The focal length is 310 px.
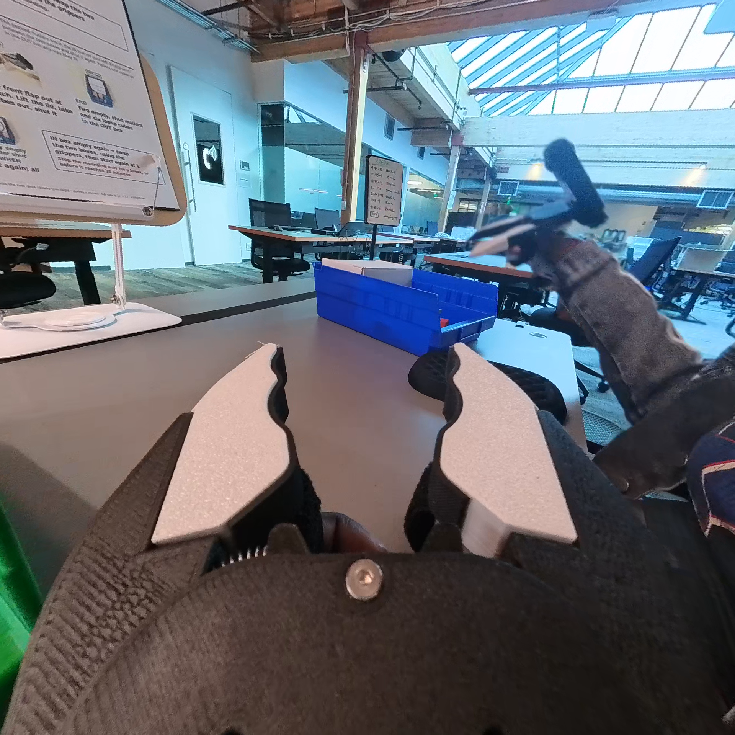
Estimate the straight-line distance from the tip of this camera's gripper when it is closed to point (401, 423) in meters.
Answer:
0.182

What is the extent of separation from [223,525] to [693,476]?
30.6 cm

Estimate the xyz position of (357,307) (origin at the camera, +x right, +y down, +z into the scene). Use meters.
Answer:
(-0.017, -0.104, 0.539)

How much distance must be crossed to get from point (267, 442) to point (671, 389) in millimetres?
492

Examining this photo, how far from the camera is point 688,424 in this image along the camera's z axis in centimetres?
29.0

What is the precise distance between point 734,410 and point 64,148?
74.9 centimetres

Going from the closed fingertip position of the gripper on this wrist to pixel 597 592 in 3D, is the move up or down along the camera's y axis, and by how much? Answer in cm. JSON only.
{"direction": "down", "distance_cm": 4.7}

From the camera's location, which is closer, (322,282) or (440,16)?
(322,282)

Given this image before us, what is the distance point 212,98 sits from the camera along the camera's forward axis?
4.331 meters

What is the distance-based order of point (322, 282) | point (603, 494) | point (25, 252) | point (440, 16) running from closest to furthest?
1. point (603, 494)
2. point (322, 282)
3. point (25, 252)
4. point (440, 16)

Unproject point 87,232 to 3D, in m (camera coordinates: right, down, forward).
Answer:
(-1.209, -0.585, 1.333)

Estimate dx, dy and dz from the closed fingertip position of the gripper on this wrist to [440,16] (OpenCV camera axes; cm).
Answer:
(81.4, -390.6, 329.4)

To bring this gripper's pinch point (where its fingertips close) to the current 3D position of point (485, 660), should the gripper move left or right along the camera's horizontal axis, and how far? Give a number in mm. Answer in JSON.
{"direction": "right", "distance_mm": 16}

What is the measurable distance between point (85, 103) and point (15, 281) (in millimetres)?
1677

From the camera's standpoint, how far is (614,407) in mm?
1971

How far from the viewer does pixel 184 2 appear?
3.670 m

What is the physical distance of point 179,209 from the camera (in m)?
0.486

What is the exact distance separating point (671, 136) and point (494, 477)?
7.802 m

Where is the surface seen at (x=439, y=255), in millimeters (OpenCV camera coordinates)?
(467, -724, 1995)

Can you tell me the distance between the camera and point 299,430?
11.13 inches

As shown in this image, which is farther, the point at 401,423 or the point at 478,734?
the point at 401,423

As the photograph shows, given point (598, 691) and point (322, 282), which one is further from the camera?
point (322, 282)

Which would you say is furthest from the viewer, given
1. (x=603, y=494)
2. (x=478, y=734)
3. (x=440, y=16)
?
(x=440, y=16)

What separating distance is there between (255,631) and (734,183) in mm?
8150

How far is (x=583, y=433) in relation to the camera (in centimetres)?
33.0

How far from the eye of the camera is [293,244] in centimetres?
256.0

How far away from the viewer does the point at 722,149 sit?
15.733 ft
